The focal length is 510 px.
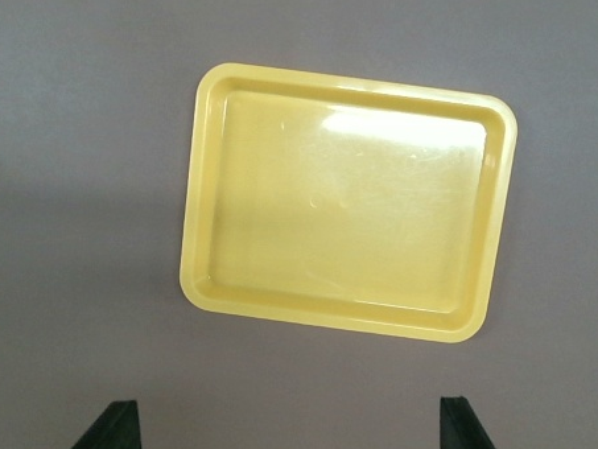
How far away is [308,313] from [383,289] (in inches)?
3.51

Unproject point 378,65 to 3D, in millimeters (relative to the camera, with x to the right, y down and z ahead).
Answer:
(84, -169, 536)

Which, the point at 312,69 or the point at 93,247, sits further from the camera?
the point at 93,247

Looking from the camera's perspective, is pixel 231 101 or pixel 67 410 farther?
pixel 67 410

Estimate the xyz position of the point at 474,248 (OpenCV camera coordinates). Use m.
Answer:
(0.190, 0.027, 0.545)

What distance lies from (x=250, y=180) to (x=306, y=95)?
110 millimetres

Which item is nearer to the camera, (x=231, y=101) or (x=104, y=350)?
(x=231, y=101)

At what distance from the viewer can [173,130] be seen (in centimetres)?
56.4

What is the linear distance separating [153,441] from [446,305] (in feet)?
1.25

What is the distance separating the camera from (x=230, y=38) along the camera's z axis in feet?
1.79

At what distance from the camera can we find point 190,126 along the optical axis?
56.2cm

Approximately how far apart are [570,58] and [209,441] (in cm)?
58.9

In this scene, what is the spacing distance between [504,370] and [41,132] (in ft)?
1.92

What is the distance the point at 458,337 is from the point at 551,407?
0.488 feet

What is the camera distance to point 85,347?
607 mm

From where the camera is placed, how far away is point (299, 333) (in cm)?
58.2

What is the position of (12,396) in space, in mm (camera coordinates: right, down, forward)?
(-341, 206, 623)

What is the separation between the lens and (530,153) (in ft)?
1.75

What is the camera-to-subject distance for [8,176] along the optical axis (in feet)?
1.93

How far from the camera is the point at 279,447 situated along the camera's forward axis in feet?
1.98

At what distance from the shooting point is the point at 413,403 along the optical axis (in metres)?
0.58
